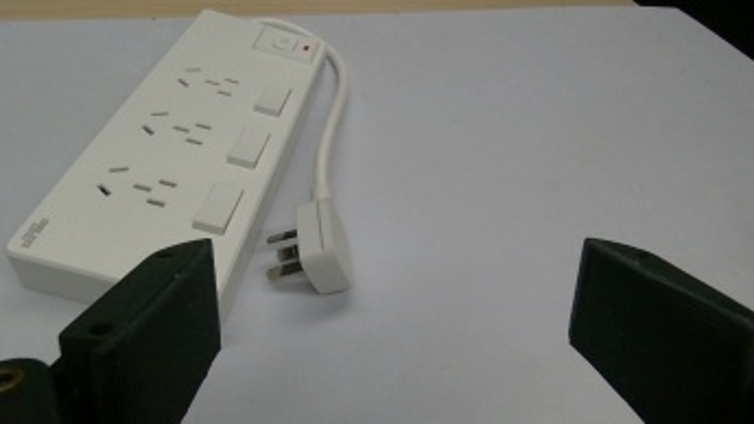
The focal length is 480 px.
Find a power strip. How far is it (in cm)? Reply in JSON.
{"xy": [169, 182], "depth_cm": 21.6}
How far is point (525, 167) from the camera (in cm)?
31.5
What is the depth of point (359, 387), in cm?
20.2
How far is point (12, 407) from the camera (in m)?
0.059
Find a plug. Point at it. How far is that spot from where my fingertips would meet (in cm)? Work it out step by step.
Where the fingertips would meet: pixel (407, 270), depth ≈ 11.2 cm
Plug: pixel (315, 258), depth ≈ 20.0 cm
Forward = object depth − fingertip depth = 20.0 − 11.2 = 8.8 cm
Right of the fingertips ≈ -3.1 cm
Down from the fingertips ≈ -0.3 cm
Straight-line distance = √(forward² + right² + down²) = √(8.8² + (-3.1)² + (-0.3)²) = 9.3 cm
